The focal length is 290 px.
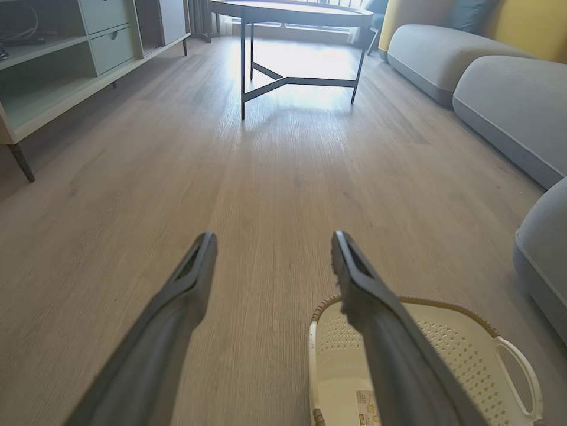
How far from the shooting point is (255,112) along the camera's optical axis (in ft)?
4.825

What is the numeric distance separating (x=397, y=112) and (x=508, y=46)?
0.778 m

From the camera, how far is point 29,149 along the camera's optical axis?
1.079m

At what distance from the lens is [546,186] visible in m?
1.032

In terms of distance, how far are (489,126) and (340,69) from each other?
4.248ft

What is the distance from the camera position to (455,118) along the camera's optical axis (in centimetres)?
158.8

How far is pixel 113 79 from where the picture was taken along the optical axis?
1.270 m

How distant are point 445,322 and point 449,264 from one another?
1.022 ft

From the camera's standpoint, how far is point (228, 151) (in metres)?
1.144

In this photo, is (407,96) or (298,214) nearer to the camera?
(298,214)

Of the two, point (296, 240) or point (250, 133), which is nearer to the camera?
point (296, 240)

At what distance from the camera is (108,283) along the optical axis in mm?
652

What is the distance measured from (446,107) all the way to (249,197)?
4.801ft

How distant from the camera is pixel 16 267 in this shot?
668 millimetres

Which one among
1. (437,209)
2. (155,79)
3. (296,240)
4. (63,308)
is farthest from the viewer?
(155,79)

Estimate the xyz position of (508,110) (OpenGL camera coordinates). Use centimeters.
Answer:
(94.6, 43.2, -117.6)

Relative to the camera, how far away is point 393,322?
0.225ft

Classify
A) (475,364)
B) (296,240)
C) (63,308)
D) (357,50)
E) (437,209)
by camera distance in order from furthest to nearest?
(357,50)
(437,209)
(296,240)
(63,308)
(475,364)

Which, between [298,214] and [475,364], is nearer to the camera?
[475,364]

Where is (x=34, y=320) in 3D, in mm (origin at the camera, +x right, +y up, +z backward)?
(-506, -220, -573)

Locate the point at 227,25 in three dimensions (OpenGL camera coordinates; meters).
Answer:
(-0.614, 2.046, -3.056)

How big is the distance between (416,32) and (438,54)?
51.4 cm

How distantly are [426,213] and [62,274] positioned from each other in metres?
1.013
